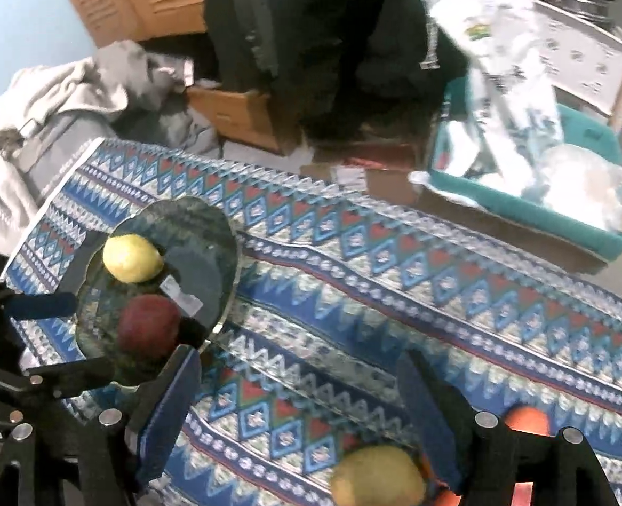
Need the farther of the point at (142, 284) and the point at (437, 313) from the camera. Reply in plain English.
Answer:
The point at (142, 284) is farther.
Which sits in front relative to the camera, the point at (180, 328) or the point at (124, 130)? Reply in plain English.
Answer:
The point at (180, 328), I think.
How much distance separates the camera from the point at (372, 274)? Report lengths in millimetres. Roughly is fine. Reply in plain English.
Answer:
It's 338 mm away.
